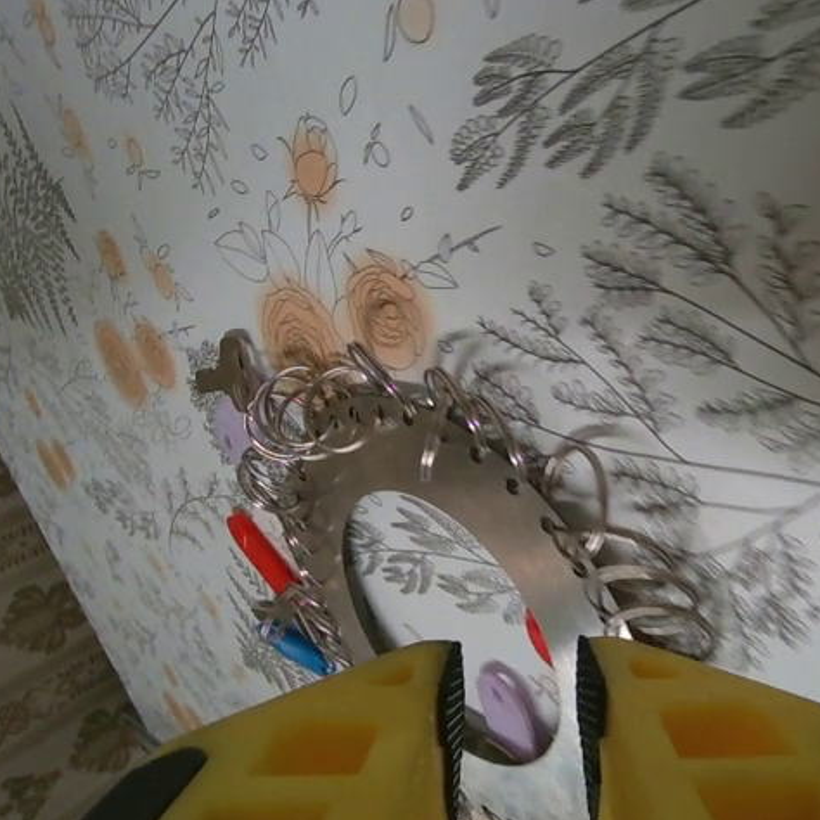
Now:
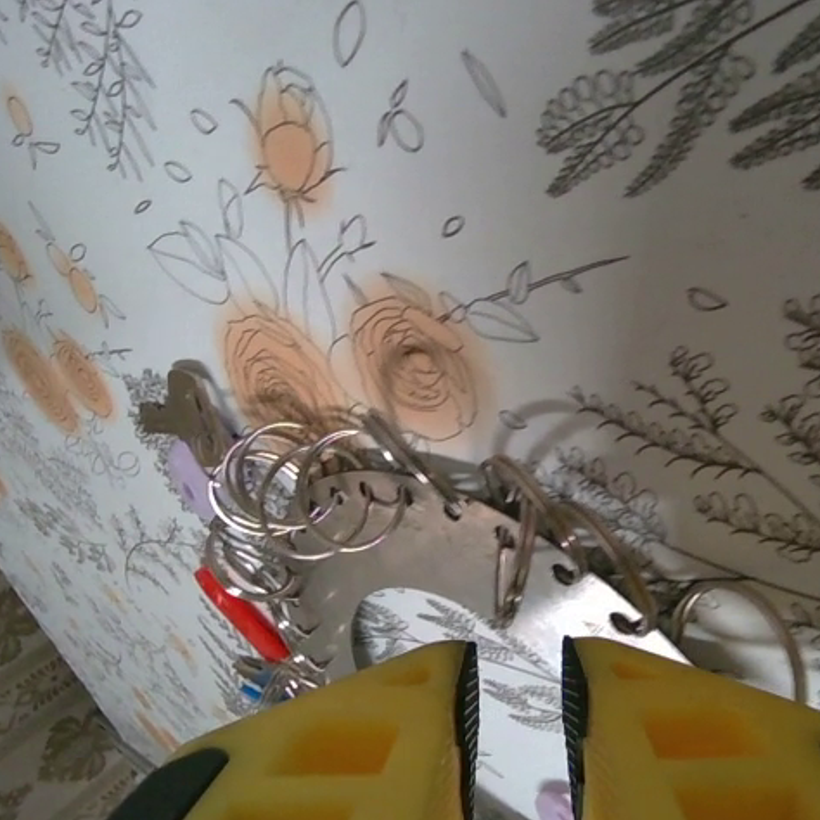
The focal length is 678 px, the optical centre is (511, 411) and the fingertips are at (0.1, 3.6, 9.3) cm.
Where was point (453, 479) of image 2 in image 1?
[410, 397]
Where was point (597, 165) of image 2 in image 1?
[482, 170]
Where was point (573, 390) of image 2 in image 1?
[478, 319]
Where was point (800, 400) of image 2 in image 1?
[596, 309]
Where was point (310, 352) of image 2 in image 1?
[320, 311]
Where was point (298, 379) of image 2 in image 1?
[311, 334]
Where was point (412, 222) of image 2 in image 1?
[384, 213]
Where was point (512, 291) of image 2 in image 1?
[441, 254]
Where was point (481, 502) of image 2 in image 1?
[427, 409]
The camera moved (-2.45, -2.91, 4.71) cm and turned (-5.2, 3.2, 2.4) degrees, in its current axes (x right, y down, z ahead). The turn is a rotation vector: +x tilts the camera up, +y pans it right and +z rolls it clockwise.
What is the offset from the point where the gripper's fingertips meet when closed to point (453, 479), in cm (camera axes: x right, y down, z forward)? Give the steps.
Same point in image 1: (410, 397)
Lens distortion: small
Corrected for the turn = (410, 397) rotated by (5.2, -3.2, -2.4) degrees = (368, 340)
Shift in y = 340 - 479 = -139 px
Pixels from centre = 340 - 411 = -71 px
Depth = (focal length * move down - pixels from centre * move ahead) / shift = (678 * (-2.91) - (-71) * 4.71) / (-139) = (-1972.98 - (-334.41)) / (-139) = -1638.57 / (-139) = 11.8 cm
Right of the camera = (x - centre x) * depth / focal length = (453 - 511) * 11.8 / 678 = -1.0 cm
Down from the camera = (y - centre y) * depth / focal length = (479 - 411) * 11.8 / 678 = 1.2 cm
Offset = (right, down, depth) - fingertips = (-1.0, 1.2, 11.8) - (0.1, 3.6, 9.3) = (-1.1, -2.4, 2.5) cm
Is that point where the fingertips would close? no
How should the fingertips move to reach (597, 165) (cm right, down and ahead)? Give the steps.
Same point in image 1: (482, 170)
Lens distortion: small
Corrected for the turn = (482, 170) rotated by (5.2, -3.2, -2.4) degrees = (430, 99)
Shift in x = 430 - 597 = -167 px
Pixels from centre = 430 - 511 = -81 px
Depth = (focal length * move right - pixels from centre * move ahead) / shift = (678 * (-2.45) - (-81) * 4.71) / (-167) = (-1661.1 - (-381.51)) / (-167) = -1279.59 / (-167) = 7.7 cm
Right of the camera = (x - centre x) * depth / focal length = (597 - 511) * 7.7 / 678 = 1.0 cm
Down from the camera = (y - centre y) * depth / focal length = (165 - 411) * 7.7 / 678 = -2.8 cm
Offset = (right, down, depth) - fingertips = (1.0, -2.8, 7.7) - (0.1, 3.6, 9.3) = (0.9, -6.4, -1.6) cm
Is that point where the fingertips would close? no
